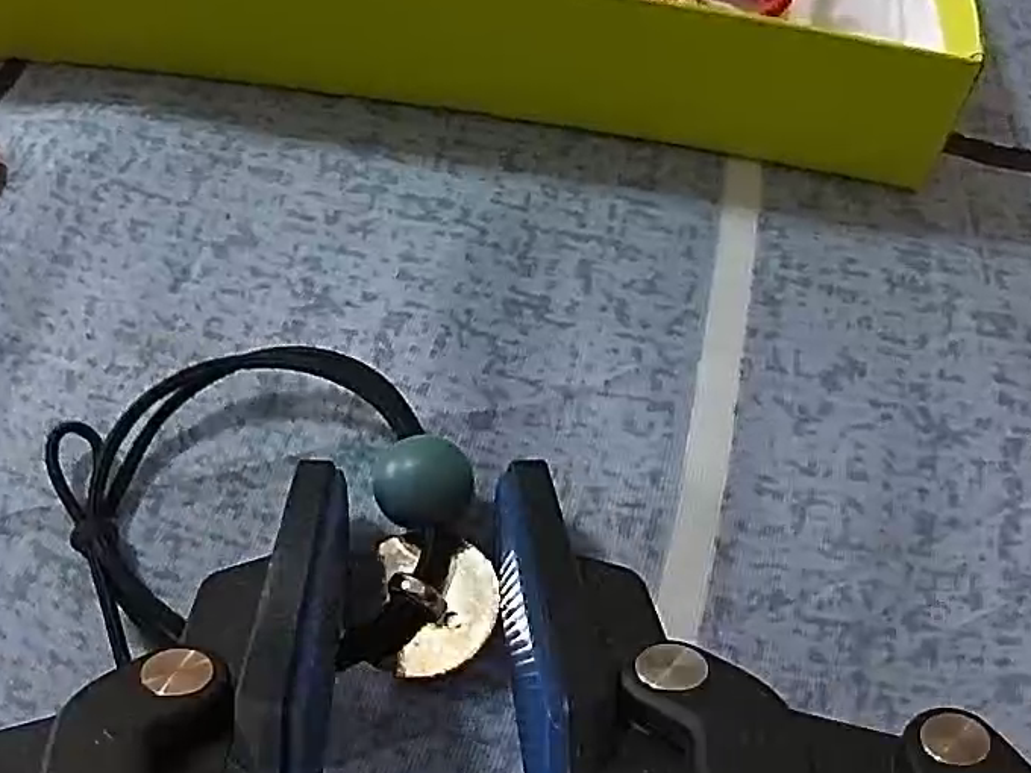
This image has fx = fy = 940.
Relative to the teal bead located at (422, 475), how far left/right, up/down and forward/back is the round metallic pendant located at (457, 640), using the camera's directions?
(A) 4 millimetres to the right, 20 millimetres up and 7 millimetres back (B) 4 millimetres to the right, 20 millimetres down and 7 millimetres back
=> B
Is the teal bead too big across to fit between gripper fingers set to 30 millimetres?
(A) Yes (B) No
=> B
